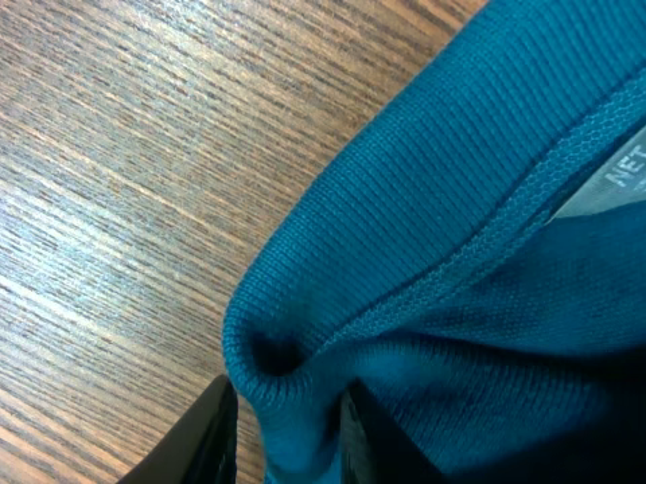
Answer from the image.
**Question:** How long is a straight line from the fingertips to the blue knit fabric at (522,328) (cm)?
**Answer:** 5.1 centimetres.

